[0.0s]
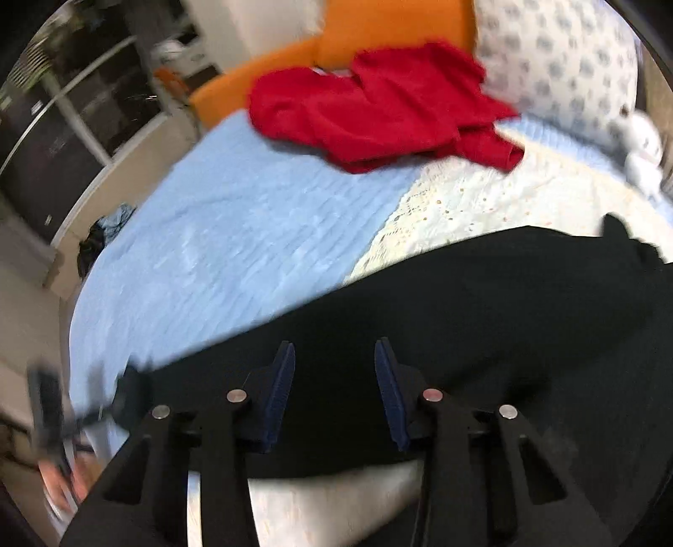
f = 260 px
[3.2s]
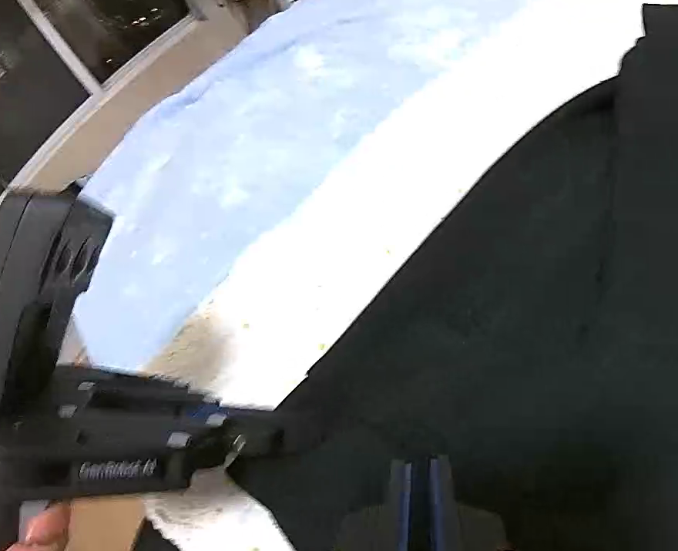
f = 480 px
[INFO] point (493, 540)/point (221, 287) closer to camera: point (493, 540)
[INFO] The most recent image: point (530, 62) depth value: 36 centimeters
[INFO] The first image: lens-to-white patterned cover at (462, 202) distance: 28 centimeters
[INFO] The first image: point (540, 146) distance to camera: 30 centimeters
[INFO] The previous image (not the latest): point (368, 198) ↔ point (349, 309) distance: 16 centimeters
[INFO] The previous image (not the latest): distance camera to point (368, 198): 32 centimeters
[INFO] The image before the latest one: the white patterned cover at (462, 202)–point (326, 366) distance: 25 centimeters
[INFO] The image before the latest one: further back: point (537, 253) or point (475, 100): point (475, 100)
